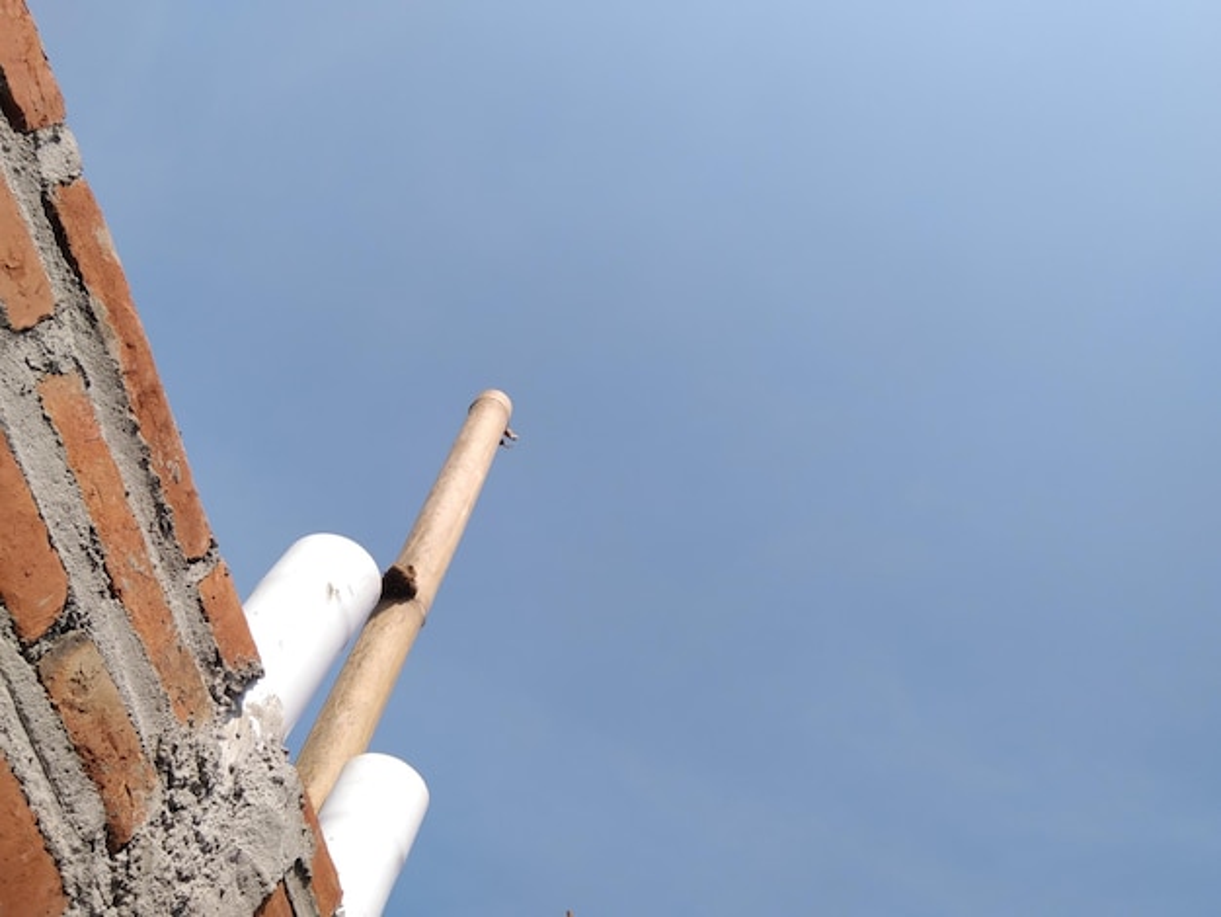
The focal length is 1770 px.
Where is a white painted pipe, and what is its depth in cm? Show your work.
Location: (307, 621)
Edges: (262, 722), (342, 537)
Span in the image = √((342 − 262)² + (722 − 537)²) = 202 px
Real span ≈ 13.1 cm
Depth = focal length × real span / span in the image = 1770 × 13.1 / 202 = 114.8 cm
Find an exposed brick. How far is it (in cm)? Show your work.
Location: (131, 359)
Edges: (69, 184), (201, 555)
Span in the image = √((201 − 69)² + (555 − 184)²) = 394 px
Real span ≈ 19.9 cm
Depth = focal length × real span / span in the image = 1770 × 19.9 / 394 = 89.4 cm
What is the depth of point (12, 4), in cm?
83.1
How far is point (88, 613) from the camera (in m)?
0.854
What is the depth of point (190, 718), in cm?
92.5
